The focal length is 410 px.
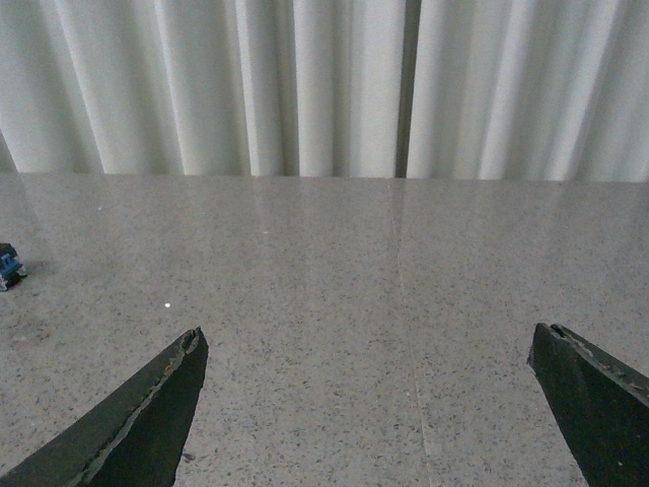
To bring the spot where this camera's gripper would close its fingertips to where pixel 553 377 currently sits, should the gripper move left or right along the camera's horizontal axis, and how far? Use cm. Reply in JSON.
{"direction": "right", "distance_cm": 4.5}

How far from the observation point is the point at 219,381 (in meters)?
0.294

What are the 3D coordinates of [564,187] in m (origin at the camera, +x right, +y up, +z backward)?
(0.373, 0.095, -0.624)

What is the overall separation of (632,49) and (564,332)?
0.682m

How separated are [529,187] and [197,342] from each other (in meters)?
0.644

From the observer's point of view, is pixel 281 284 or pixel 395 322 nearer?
pixel 395 322

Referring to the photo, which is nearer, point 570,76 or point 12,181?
point 570,76

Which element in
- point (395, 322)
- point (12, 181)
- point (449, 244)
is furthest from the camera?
point (12, 181)

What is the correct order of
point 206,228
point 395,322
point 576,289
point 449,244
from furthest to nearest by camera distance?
point 206,228 → point 449,244 → point 576,289 → point 395,322

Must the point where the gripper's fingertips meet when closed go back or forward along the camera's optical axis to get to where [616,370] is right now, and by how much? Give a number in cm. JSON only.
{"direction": "back", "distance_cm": 2.2}

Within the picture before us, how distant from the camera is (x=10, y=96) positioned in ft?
2.086

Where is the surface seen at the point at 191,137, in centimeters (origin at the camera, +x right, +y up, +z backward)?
(-21.8, 18.1, -65.6)

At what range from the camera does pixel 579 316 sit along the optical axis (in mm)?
356

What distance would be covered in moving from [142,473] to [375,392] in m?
0.232

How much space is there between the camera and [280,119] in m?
0.659

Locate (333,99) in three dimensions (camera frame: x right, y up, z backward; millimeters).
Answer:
(13, 231, -626)

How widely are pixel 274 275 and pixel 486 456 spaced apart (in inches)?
9.68

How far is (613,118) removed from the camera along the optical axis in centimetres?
62.2

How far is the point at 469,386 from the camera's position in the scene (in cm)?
28.9

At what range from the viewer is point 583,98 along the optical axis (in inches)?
23.27

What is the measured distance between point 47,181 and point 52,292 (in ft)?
1.181

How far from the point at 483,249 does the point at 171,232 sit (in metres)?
0.370

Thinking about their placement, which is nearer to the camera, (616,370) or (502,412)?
(616,370)

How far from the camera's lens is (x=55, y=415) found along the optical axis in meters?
0.269

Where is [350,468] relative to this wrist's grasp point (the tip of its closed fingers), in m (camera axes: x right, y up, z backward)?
(0.007, -0.108, -0.137)

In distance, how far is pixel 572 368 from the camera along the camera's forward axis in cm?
8.5

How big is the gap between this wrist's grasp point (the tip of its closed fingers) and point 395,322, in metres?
0.257
